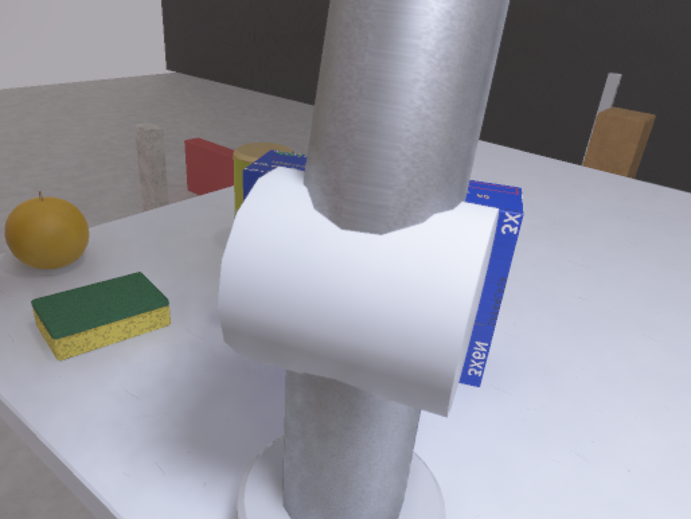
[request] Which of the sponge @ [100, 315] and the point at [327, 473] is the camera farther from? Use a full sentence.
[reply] In terms of distance to the camera, between the sponge @ [100, 315] and the point at [327, 473] the larger belongs to the sponge @ [100, 315].
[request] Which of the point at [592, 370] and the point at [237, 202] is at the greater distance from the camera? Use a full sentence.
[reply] Of the point at [592, 370] and the point at [237, 202], the camera is farther from the point at [237, 202].
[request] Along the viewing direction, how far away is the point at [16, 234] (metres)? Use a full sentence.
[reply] The point at [16, 234] has a depth from the camera of 0.541 m.
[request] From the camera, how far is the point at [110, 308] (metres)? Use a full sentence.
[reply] The point at [110, 308] appears at a camera distance of 0.478 m.
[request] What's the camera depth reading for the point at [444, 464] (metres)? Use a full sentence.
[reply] The distance between the lens and the point at [444, 464] is 0.388 m.
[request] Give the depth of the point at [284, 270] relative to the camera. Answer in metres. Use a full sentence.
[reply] The point at [284, 270] lies at roughly 0.217 m from the camera.
